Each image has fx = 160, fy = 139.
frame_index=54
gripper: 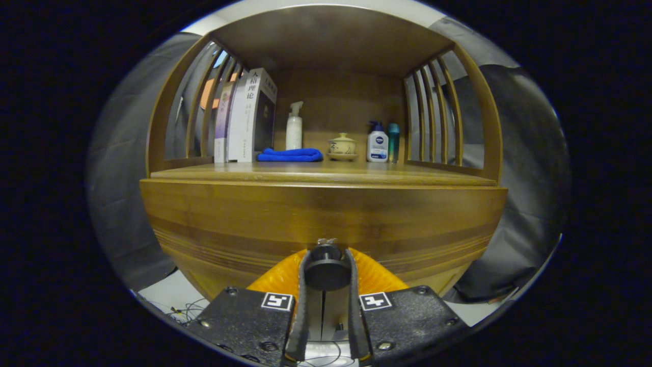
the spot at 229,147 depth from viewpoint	12.0 inches
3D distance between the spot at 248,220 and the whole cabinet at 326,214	2.9 inches
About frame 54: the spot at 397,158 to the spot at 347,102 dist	9.9 inches
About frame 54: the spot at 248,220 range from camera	5.3 inches
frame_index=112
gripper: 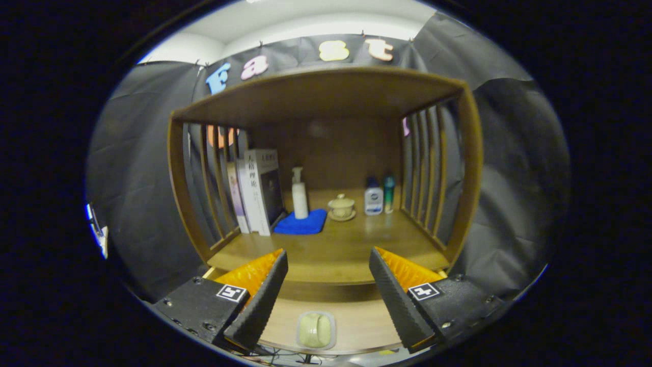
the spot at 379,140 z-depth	19.8 inches
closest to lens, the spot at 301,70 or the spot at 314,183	the spot at 301,70
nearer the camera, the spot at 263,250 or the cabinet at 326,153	the spot at 263,250
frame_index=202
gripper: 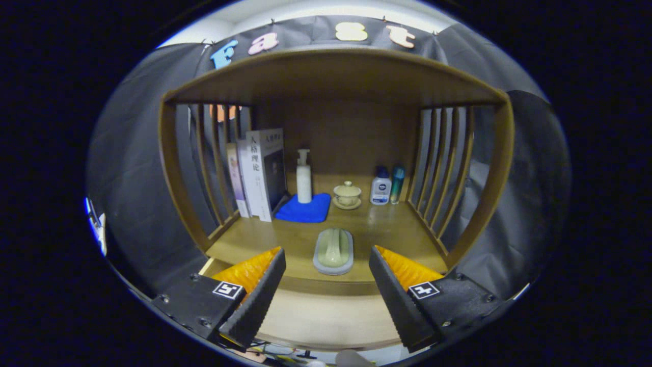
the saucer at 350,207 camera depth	18.8 inches
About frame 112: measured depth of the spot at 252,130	19.7 inches
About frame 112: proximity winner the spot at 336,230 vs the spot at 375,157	the spot at 336,230
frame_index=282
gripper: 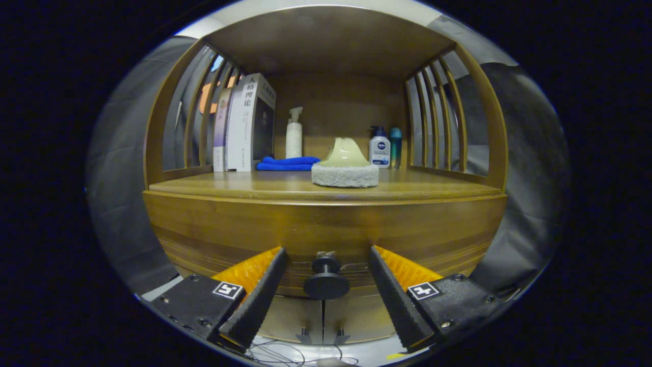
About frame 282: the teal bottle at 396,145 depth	17.5 inches
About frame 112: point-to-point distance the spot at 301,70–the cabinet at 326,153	14.5 inches
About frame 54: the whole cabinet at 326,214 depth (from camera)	5.4 inches
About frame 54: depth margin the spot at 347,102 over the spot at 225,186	12.4 inches
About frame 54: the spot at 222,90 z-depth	10.3 inches
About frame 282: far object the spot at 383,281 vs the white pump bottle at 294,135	the white pump bottle at 294,135
